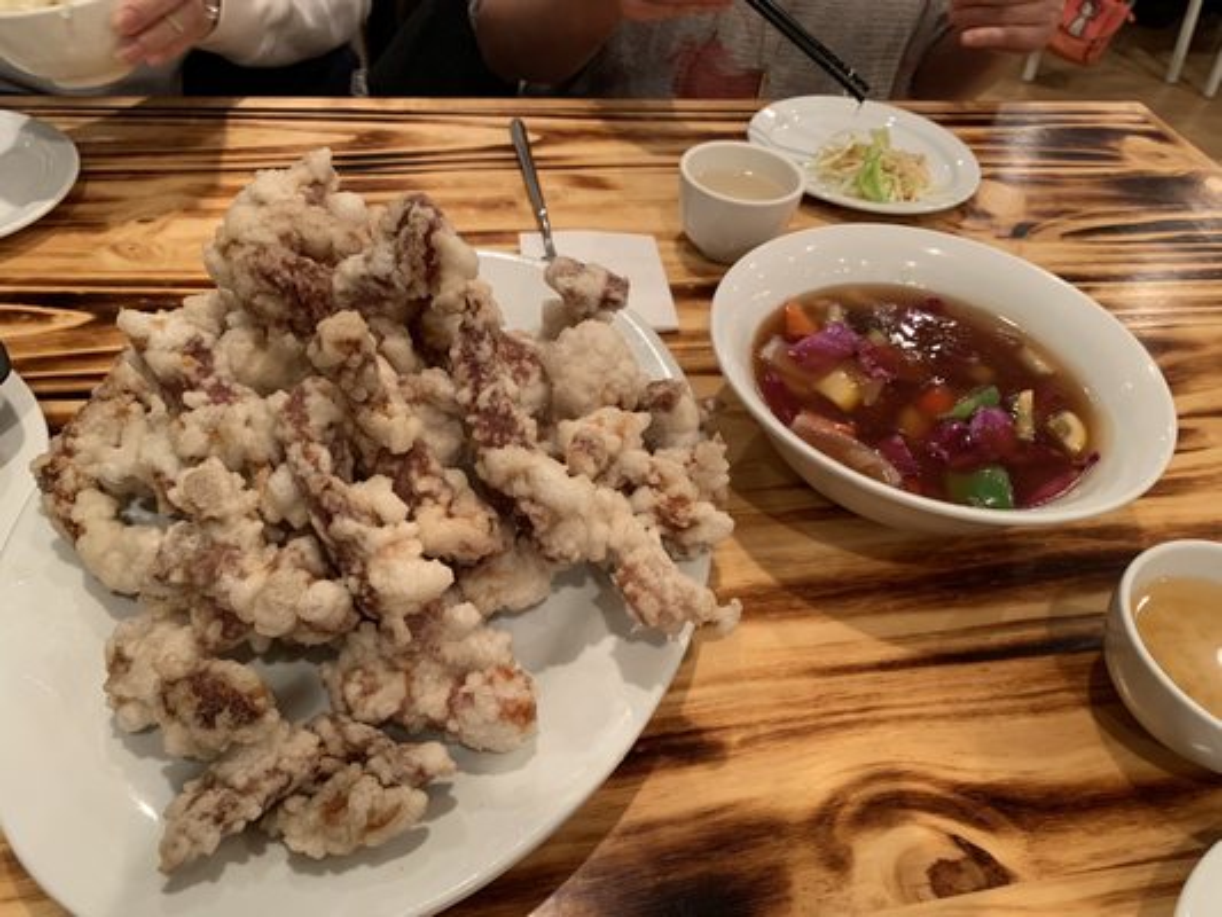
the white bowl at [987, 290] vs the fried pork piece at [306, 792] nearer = the fried pork piece
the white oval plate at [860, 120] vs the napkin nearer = the napkin
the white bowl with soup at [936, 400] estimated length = 211 millimetres
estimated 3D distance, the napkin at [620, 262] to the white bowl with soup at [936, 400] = 184 millimetres
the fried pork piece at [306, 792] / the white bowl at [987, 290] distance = 394 millimetres
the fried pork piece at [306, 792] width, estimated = 44 millimetres
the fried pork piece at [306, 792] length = 97 millimetres
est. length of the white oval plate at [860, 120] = 139 millimetres
